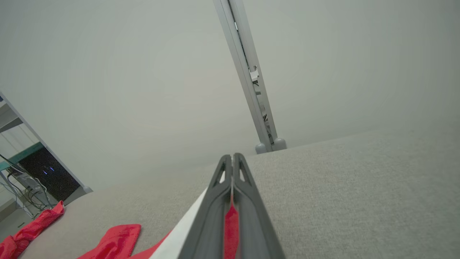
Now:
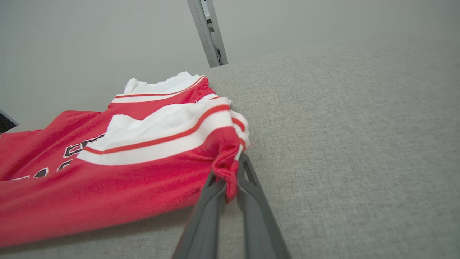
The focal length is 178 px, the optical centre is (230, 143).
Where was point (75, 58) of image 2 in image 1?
[140, 130]
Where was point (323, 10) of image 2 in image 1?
[379, 76]
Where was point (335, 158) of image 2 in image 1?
out of view
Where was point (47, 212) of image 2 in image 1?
out of view
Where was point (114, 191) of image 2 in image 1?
out of view
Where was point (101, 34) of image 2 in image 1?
[164, 111]
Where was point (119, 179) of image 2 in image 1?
out of view
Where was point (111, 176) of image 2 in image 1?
out of view
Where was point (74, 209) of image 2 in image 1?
out of view
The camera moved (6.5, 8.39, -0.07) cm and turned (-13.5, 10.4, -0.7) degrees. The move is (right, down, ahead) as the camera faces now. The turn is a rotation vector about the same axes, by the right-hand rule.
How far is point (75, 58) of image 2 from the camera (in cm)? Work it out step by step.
Same point in image 1: (140, 130)
Lens distortion: too large to triangulate
Estimated depth ≈ 59.7 cm
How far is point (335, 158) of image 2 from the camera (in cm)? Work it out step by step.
Same point in image 1: out of view, so can't triangulate
Estimated depth ≈ 13.7 cm
